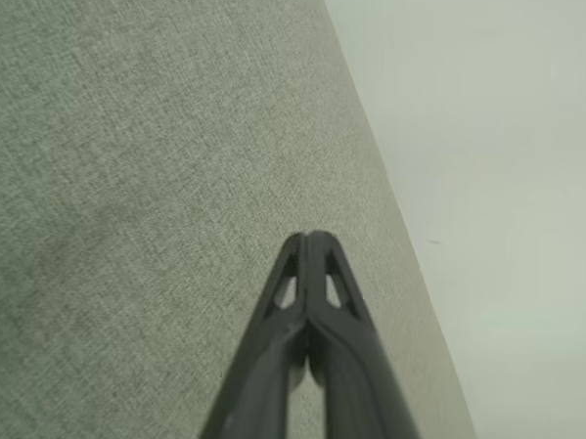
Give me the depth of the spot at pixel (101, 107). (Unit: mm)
about 140 mm
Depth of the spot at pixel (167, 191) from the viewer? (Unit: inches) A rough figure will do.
about 6 in
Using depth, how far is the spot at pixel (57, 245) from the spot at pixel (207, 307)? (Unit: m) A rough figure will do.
about 0.06 m
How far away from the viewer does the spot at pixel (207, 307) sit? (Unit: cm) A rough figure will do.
about 16 cm
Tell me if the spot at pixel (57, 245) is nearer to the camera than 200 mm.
yes
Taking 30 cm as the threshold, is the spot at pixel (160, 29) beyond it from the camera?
no
